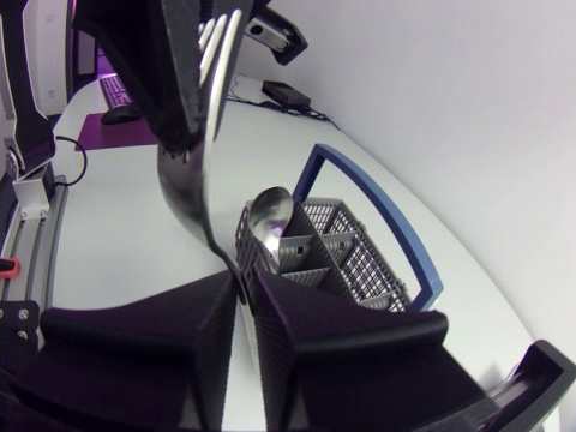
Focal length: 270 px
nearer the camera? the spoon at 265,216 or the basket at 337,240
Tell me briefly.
Going with the spoon.
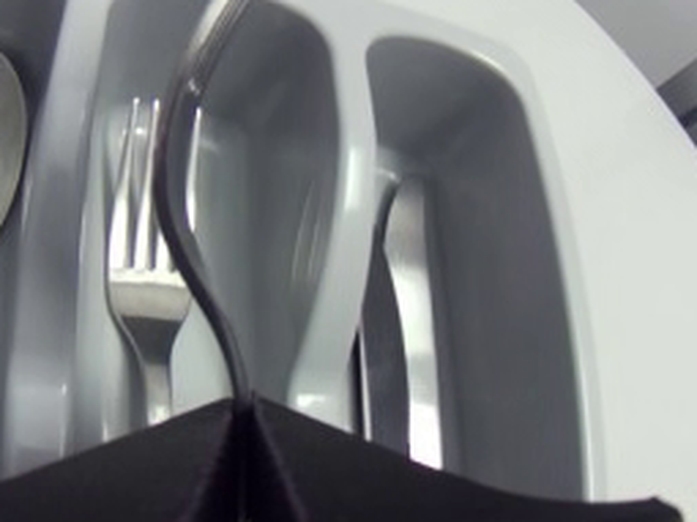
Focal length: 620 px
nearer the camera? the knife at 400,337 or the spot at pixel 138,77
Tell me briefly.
Going with the spot at pixel 138,77.
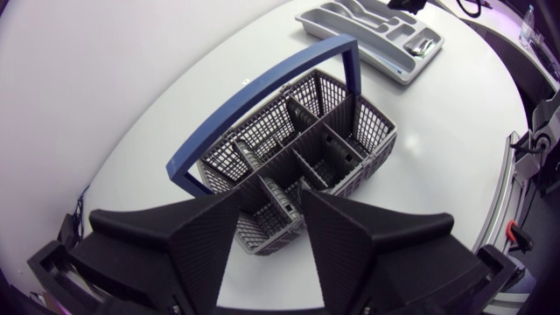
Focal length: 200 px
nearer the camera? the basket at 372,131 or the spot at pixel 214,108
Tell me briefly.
Going with the basket at 372,131.
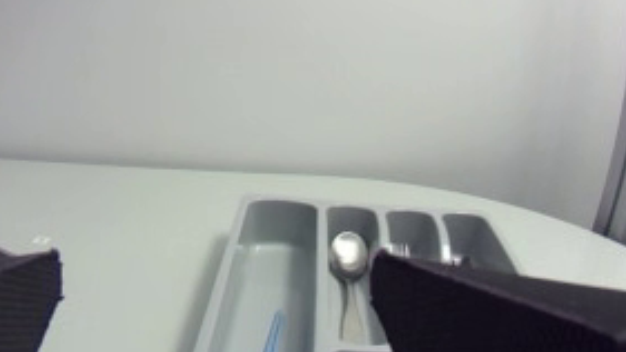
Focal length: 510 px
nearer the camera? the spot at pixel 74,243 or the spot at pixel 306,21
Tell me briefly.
Going with the spot at pixel 74,243.
